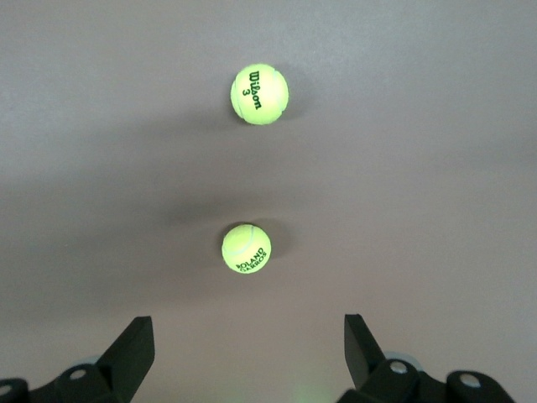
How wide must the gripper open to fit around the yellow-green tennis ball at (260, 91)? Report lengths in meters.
about 0.067 m
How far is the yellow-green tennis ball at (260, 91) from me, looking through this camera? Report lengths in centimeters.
about 36.6 cm
